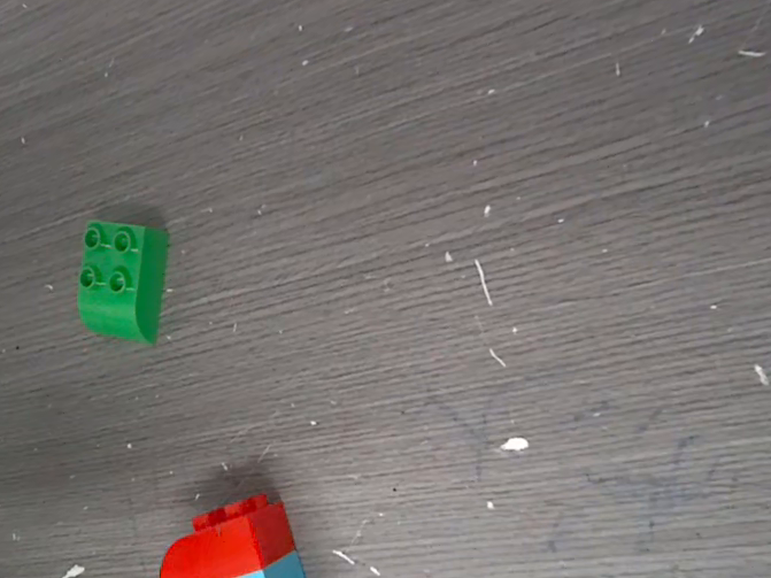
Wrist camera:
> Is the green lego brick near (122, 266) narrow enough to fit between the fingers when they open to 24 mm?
nope
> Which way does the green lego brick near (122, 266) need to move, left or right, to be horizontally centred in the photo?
right
